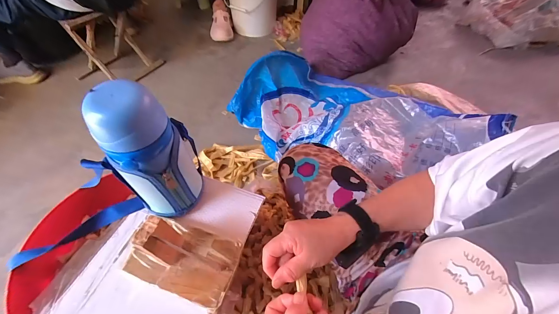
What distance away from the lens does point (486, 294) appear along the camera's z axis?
219mm

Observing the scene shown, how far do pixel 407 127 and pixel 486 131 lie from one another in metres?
0.222

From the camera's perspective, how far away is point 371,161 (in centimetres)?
71.0

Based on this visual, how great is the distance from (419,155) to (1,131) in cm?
150.8

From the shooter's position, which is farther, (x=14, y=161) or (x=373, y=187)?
(x=14, y=161)

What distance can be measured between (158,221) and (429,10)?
2074 millimetres

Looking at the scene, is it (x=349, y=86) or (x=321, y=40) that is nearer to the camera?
(x=349, y=86)

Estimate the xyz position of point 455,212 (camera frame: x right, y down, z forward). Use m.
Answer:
(0.224, 0.070, 0.323)

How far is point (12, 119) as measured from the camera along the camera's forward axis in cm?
104.1

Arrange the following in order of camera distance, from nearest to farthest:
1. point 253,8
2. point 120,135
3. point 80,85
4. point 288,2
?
point 120,135
point 80,85
point 253,8
point 288,2

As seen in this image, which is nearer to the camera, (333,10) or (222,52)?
(333,10)

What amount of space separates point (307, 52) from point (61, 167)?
1073mm

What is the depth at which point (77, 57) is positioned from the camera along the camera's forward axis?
1.223 meters

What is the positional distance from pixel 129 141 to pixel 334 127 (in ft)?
2.079

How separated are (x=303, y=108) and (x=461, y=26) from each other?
128.8 centimetres

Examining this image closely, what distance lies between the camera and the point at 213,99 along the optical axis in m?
1.091

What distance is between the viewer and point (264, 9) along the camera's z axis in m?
1.361

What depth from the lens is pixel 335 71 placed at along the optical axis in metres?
1.189

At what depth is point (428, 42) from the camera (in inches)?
56.13

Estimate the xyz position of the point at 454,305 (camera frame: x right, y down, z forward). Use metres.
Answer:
(0.166, 0.141, 0.240)

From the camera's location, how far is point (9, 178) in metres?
0.868

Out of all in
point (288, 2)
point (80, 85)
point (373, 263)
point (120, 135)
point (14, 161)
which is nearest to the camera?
point (120, 135)

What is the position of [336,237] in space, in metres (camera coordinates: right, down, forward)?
(0.072, 0.103, 0.323)
